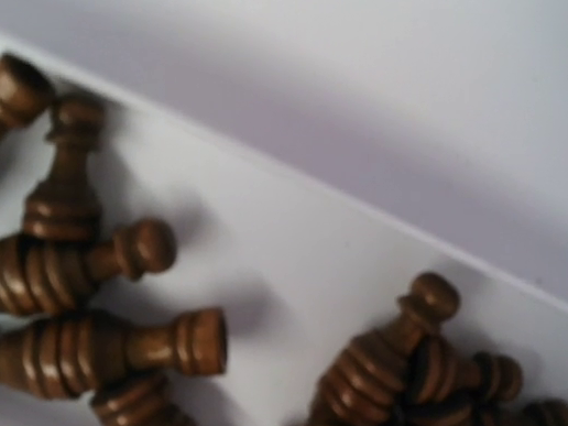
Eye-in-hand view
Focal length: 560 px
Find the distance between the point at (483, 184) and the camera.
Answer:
118 mm
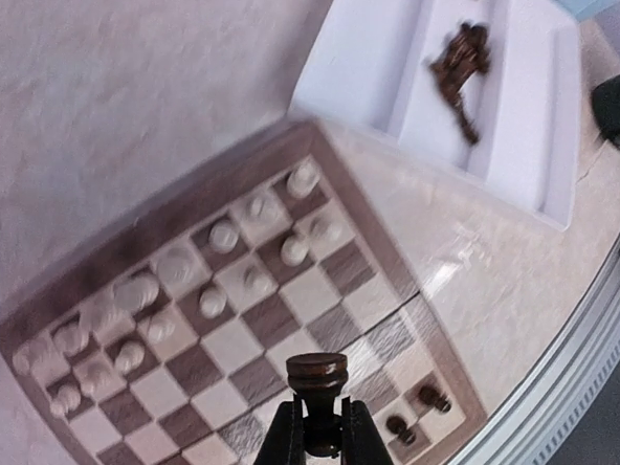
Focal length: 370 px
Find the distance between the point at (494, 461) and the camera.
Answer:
292 mm
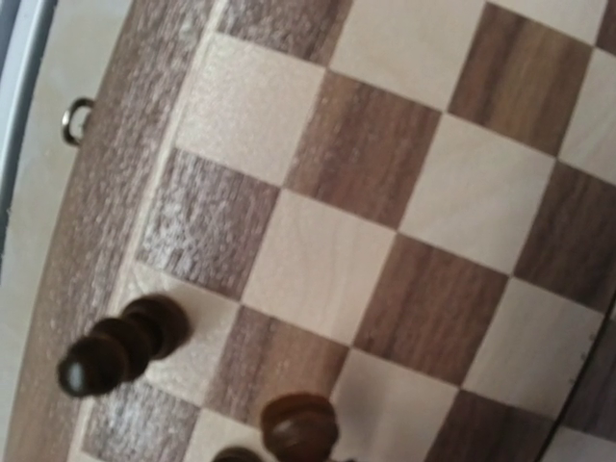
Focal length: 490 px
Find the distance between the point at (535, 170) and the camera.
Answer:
112 mm
